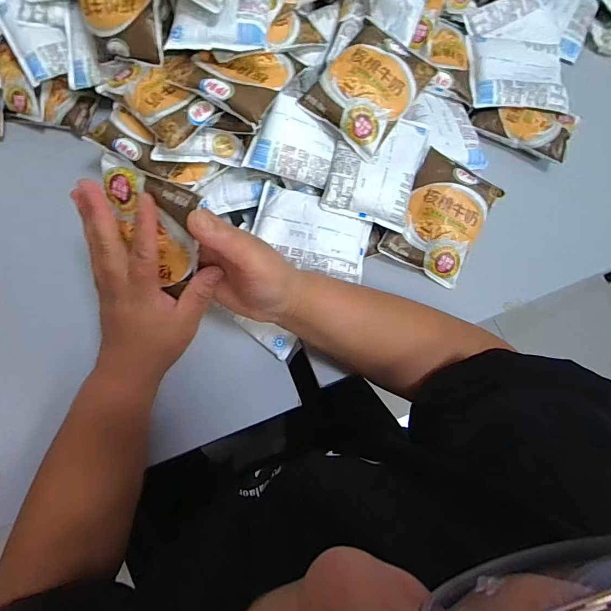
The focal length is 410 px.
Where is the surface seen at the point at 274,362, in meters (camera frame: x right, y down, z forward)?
(-0.033, 0.060, 0.438)

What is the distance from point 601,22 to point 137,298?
0.71m

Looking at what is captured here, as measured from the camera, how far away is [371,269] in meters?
0.49

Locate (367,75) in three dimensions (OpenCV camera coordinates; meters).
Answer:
(0.064, -0.236, 0.425)

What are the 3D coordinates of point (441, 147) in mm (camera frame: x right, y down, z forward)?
(153, -178, 467)

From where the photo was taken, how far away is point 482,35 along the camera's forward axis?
52.2 cm

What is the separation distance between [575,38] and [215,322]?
23.62 inches

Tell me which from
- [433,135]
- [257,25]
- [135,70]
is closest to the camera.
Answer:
[257,25]

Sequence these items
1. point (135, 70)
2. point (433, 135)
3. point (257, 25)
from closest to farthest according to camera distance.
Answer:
point (257, 25) < point (135, 70) < point (433, 135)

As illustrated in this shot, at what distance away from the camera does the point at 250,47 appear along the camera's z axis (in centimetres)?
38.6

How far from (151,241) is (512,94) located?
0.45 metres

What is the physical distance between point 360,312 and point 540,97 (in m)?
0.38

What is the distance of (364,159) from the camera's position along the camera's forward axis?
0.44 meters

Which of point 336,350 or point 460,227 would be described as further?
point 460,227

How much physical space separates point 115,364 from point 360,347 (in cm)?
21.4

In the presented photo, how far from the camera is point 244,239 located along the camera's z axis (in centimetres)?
30.7

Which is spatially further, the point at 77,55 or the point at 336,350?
the point at 77,55

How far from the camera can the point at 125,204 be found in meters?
0.34

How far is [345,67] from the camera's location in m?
0.43

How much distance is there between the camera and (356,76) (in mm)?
426

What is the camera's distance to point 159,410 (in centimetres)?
41.1

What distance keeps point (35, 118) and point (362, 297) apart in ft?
1.51
